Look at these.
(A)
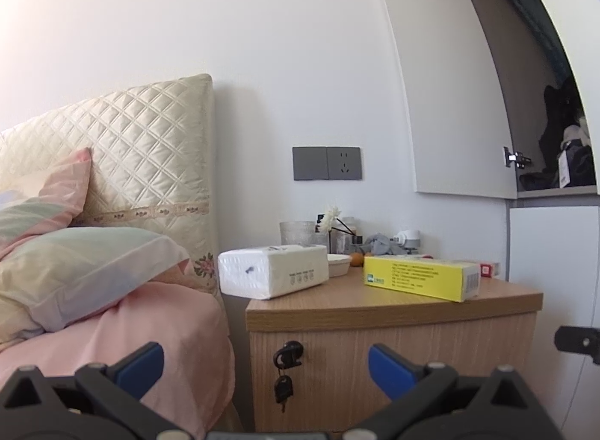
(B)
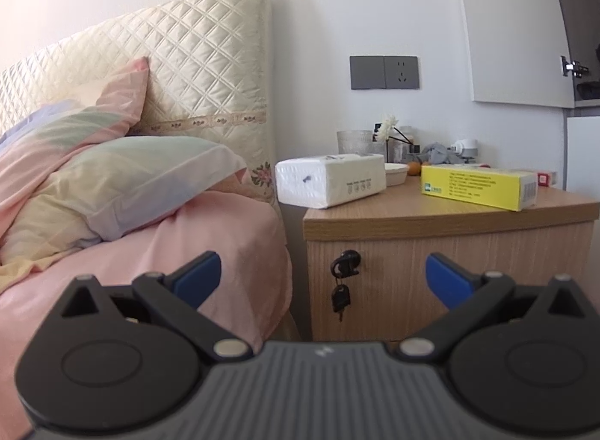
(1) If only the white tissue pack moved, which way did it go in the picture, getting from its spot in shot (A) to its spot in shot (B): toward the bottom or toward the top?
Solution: toward the top
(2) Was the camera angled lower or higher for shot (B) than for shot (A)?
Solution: lower
